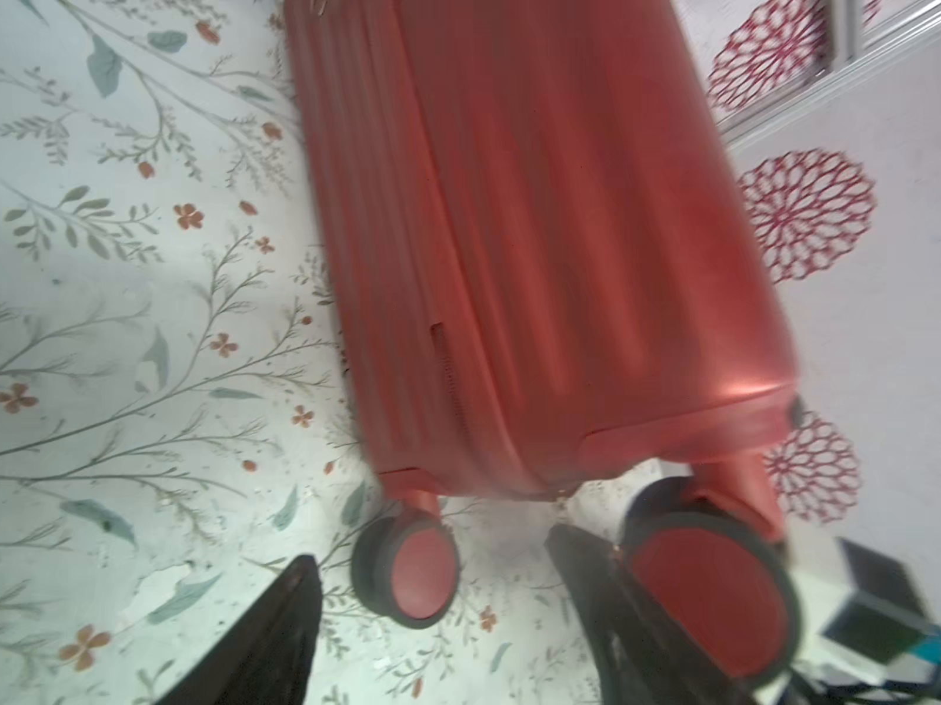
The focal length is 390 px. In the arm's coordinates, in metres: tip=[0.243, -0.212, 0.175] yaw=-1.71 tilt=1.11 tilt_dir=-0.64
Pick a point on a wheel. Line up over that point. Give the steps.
Wheel: at (410, 570)
Spot straight below the gripper: (235, 558)
Gap right in the image ~ 0.081 m
Gap up in the image ~ -0.007 m
Image right, in the arm's axes = (cos(yaw), sin(yaw)) = (cos(-1.71), sin(-1.71)) = (-0.139, -0.990)
Image up, in the arm's axes = (-sin(yaw), cos(yaw)) = (0.990, -0.139)
Move = gap right * image right + gap up * image up = 0.081 * (-0.139, -0.990) + (-0.007) * (0.990, -0.139) = (-0.018, -0.079) m
Goal = tip + move = (0.243, -0.212) + (-0.018, -0.079) = (0.225, -0.291) m
Distance to move = sqrt((-0.018)**2 + (-0.079)**2) = 0.081 m
Lined up to begin with (within 0.02 m)? 0.081 >= 0.02, so no
